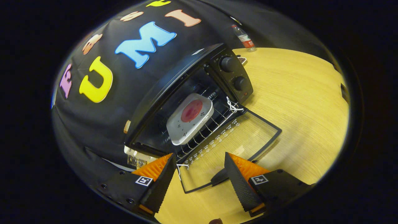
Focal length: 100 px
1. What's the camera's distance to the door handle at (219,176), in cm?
17 centimeters
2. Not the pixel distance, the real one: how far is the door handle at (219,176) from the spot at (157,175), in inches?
6 inches
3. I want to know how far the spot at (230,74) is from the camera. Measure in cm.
20 centimeters
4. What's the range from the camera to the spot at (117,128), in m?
0.51 meters
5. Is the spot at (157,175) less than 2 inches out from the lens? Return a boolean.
False
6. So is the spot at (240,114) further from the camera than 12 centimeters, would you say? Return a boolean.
True
